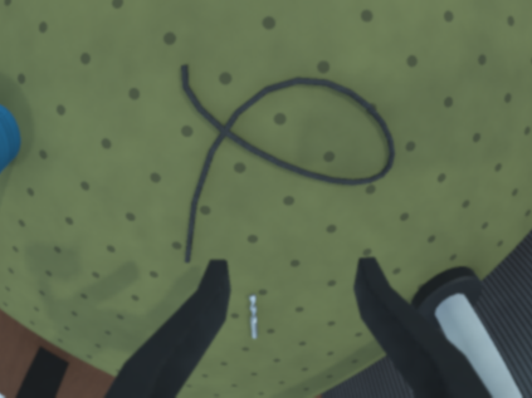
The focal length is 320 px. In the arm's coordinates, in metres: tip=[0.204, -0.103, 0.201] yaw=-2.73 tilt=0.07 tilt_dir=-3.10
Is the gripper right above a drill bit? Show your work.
Drill bit: pixel (253, 317)
Going straight down, the gripper lands at: (276, 163)
Error right in the image ≈ -0.025 m
Error up in the image ≈ -0.170 m
Image right, in the arm's axes = (cos(yaw), sin(yaw)) = (cos(-2.73), sin(-2.73)) = (-0.916, -0.400)
Image up, in the arm's axes = (-sin(yaw), cos(yaw)) = (0.400, -0.916)
Move = error right × image right + error up × image up = -0.025 × (-0.916, -0.400) + (-0.170) × (0.400, -0.916) = (-0.045, 0.166) m
Target = tip + move = (0.204, -0.103) + (-0.045, 0.166) = (0.159, 0.063) m
Length of the move = √((-0.045)² + 0.166²) = 0.172 m
Lined up (within 0.02 m)? 0.172 ≥ 0.02, so no
